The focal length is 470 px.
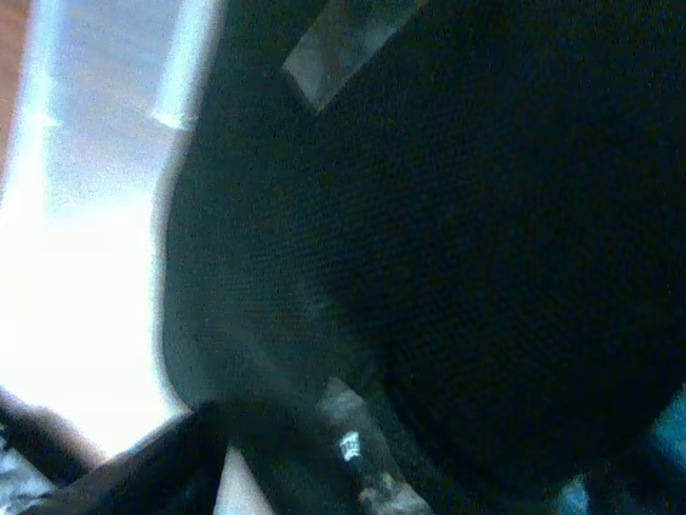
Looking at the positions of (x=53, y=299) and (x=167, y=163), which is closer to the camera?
(x=167, y=163)

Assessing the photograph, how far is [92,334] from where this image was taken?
14.71 inches

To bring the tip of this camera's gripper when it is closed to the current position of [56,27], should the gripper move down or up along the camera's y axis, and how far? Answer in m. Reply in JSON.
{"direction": "up", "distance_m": 0.194}

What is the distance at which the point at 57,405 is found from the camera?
411 millimetres

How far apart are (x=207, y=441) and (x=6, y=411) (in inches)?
18.82

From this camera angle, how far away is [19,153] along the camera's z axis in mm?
377

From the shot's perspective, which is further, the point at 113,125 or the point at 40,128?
the point at 40,128

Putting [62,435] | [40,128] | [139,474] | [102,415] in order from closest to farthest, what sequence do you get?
[139,474] < [40,128] < [102,415] < [62,435]

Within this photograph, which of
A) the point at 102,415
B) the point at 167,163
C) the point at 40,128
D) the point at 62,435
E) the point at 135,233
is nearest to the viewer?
the point at 167,163

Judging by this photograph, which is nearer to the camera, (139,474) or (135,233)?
(139,474)

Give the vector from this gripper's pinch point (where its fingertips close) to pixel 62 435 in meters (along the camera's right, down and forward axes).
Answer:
(-0.247, 0.118, 0.321)

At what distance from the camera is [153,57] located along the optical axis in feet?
0.987

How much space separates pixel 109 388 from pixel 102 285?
0.083 metres

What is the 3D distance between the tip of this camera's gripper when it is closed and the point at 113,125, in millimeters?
309

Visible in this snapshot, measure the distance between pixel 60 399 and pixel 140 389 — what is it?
10.0 cm

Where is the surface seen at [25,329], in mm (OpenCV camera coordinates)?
(-268, 61, 414)

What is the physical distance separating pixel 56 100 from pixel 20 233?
11.7 cm

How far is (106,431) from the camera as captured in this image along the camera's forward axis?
387mm

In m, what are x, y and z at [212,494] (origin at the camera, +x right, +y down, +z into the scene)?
(-0.023, 0.042, 0.084)

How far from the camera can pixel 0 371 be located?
442mm

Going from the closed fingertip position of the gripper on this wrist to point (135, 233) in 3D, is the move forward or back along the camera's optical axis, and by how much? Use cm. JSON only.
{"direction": "forward", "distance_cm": 24.0}

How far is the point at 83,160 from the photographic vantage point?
0.346 meters

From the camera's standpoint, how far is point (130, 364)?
0.360m

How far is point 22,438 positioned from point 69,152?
265 mm

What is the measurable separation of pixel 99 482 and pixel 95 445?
1.299 feet

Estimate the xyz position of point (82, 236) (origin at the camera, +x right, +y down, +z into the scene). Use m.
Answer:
(-0.193, -0.015, 0.360)

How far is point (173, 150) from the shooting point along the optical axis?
1.003 ft
